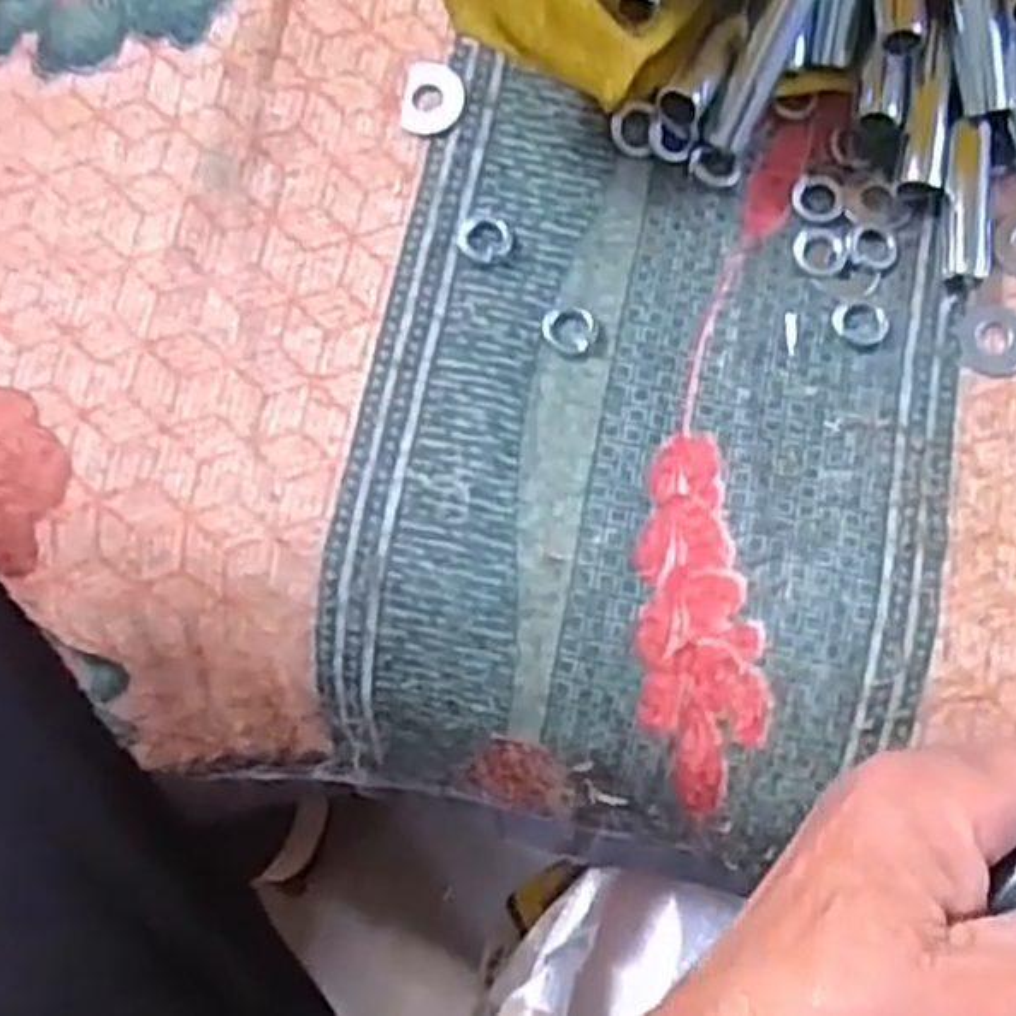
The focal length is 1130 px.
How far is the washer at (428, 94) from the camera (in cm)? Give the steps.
Edges: (430, 61), (430, 137)
Physical size ≈ 1.9 cm
Apparent size = 137 - 61 = 76 px
Depth = focal length * physical size / apparent size = 1130 * 1.9 / 76 = 28.2 cm
